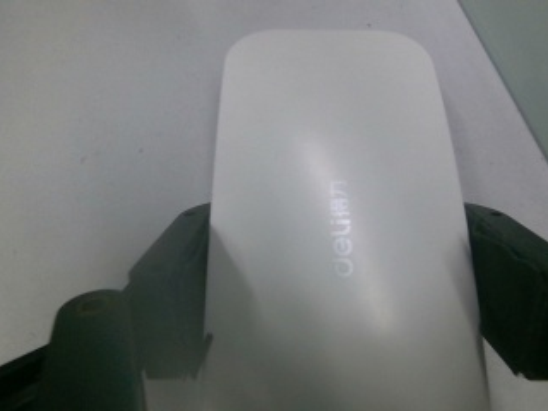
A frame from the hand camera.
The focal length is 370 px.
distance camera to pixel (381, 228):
7.7 cm
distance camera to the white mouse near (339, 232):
7.8 cm
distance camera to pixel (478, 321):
7.1 cm
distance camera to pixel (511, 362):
6.6 cm
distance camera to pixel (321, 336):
7.1 cm
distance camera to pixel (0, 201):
12.7 cm
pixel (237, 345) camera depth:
7.2 cm
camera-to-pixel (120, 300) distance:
6.3 cm
